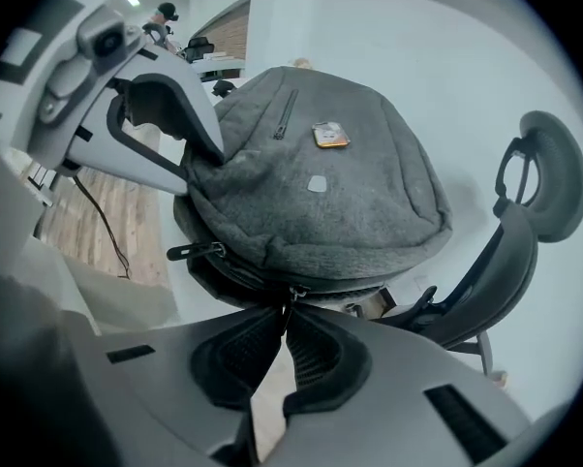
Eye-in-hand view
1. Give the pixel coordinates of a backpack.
(x=317, y=199)
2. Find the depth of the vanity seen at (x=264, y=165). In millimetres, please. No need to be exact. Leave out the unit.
vanity not found
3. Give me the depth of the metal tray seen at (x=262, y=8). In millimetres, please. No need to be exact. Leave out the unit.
no metal tray in this image
